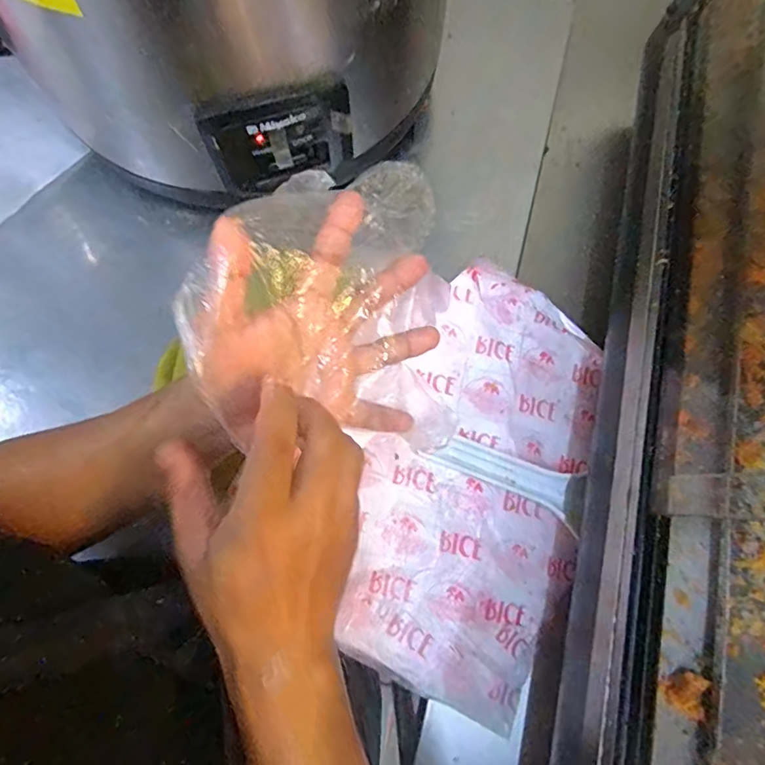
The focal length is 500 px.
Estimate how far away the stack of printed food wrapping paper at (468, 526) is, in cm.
41.7
